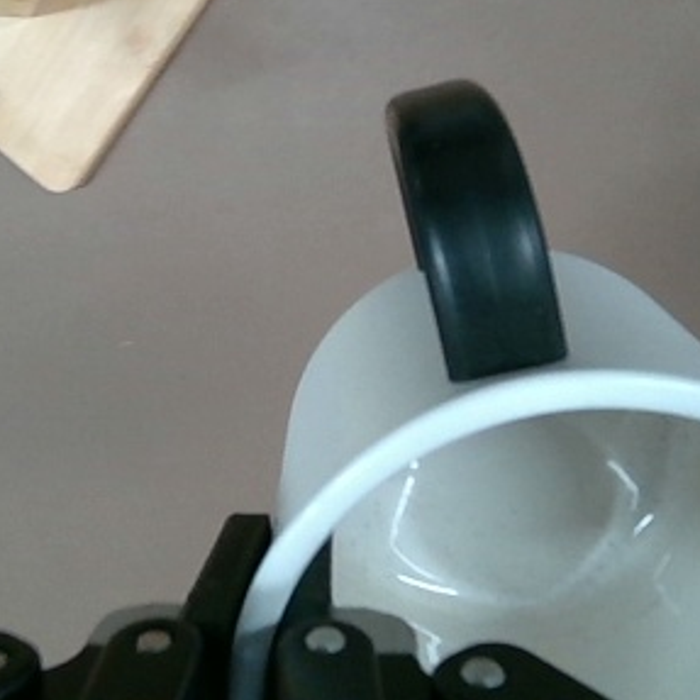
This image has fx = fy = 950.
1. Which side should I shove the cup from, left or right, so it slides out of the frame across the more distant side edge?
A) right
B) left
A)
2. To give the cup more sideways clearance from the black handle, which way should the cup be slid in the image, left or right?
A) right
B) left
A)
3. Want the black handle farther from the image centre? Push it from which side, left or right?
A) left
B) right
A)
